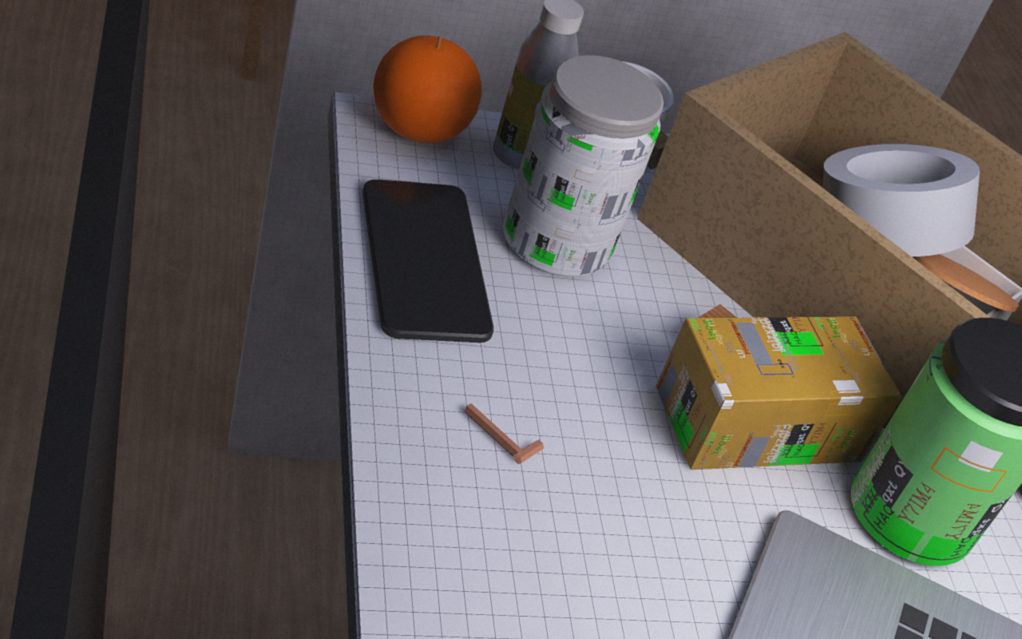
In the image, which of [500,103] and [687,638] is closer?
[687,638]

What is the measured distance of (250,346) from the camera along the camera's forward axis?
5.773 ft

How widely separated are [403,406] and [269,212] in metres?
0.755

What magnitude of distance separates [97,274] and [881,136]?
0.686 meters

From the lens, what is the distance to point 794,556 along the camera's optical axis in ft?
2.884

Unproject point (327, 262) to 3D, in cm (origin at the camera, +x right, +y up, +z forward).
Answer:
(-21.5, 6.7, 167.7)

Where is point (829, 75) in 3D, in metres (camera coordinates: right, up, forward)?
(0.257, 0.197, 1.155)

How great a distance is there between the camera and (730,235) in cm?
104.2

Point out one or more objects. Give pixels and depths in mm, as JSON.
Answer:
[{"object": "hex key", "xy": [502, 437], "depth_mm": 900}]

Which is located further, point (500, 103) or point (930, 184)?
point (500, 103)

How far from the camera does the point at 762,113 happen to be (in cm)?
111.4

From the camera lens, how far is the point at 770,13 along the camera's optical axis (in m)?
1.503

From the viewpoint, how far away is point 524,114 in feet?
3.553

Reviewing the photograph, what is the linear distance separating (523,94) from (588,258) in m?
0.143

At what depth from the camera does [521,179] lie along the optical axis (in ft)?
3.311

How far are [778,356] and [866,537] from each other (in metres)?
0.129

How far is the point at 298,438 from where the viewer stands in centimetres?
189.0

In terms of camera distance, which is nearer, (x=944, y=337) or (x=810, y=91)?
(x=944, y=337)
